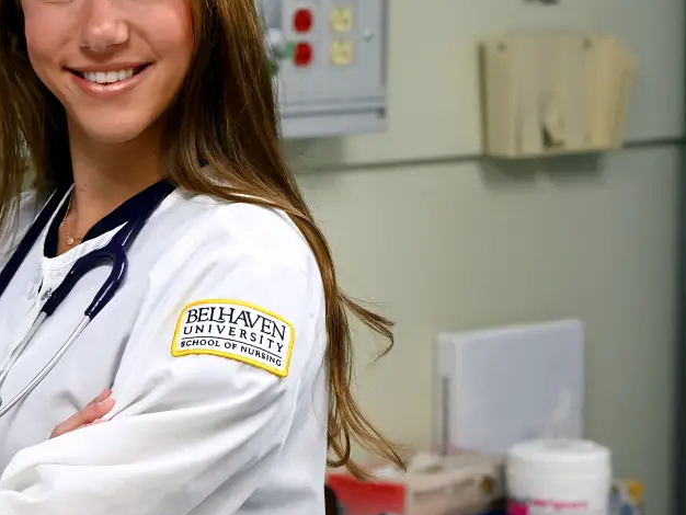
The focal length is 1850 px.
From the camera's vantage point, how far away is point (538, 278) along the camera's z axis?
10.8 feet

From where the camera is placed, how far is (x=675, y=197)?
3.46 meters

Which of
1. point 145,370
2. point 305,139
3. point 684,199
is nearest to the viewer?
point 145,370

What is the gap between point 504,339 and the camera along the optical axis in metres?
3.18

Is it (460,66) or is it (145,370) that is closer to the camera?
(145,370)

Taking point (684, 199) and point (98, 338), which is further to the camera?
point (684, 199)

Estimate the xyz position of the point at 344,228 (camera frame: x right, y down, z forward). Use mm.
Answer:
(3, -48, 3033)

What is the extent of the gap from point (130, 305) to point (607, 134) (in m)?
1.68

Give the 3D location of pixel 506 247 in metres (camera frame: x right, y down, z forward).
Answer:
(0.29, -0.02, 3.25)

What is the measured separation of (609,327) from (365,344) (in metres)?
0.58

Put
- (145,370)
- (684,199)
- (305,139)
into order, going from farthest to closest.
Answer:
(684,199) → (305,139) → (145,370)

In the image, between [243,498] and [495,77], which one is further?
[495,77]

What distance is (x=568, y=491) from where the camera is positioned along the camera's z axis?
115 inches

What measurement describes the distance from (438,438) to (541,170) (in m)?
0.52

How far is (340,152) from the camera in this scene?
299cm

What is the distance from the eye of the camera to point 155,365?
1.59 meters

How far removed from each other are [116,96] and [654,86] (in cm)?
182

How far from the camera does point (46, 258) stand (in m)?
1.86

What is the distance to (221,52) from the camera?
5.72ft

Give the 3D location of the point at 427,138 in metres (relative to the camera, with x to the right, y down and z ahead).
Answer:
(0.14, -0.20, 3.10)

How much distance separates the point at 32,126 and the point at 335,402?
0.45 metres

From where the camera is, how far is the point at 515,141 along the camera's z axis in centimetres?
313

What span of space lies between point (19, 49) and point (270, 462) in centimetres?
54
